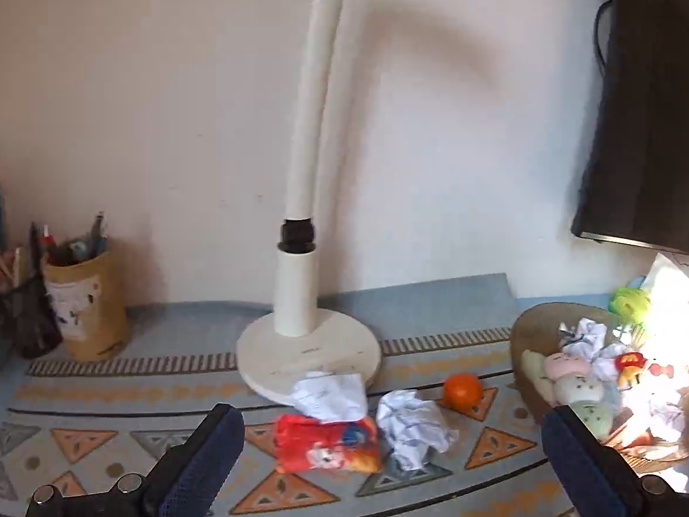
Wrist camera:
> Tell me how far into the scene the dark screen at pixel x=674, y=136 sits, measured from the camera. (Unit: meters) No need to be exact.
about 0.40m
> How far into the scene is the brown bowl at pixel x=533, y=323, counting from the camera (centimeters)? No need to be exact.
about 40cm
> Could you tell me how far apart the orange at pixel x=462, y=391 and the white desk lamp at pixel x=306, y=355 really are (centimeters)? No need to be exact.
about 16cm
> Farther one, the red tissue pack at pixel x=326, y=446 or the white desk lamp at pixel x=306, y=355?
the white desk lamp
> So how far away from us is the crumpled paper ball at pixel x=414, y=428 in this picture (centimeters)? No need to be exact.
about 27cm
